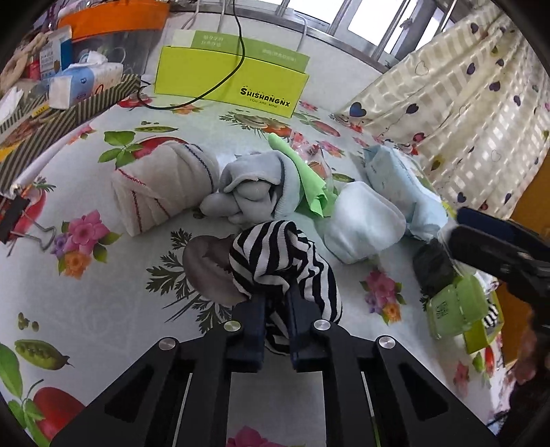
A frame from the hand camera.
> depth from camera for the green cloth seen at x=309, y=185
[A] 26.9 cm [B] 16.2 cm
[B]
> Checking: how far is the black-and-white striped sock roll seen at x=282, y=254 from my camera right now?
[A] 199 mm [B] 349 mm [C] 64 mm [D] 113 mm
[D]
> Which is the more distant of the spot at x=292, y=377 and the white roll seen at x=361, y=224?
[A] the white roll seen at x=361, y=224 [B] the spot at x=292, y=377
[A]
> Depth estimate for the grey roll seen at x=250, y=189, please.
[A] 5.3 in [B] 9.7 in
[A]
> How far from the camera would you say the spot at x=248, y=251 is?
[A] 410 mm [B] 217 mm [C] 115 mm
[C]
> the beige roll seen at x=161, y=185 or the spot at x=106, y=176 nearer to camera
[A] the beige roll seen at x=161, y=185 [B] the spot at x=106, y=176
[A]
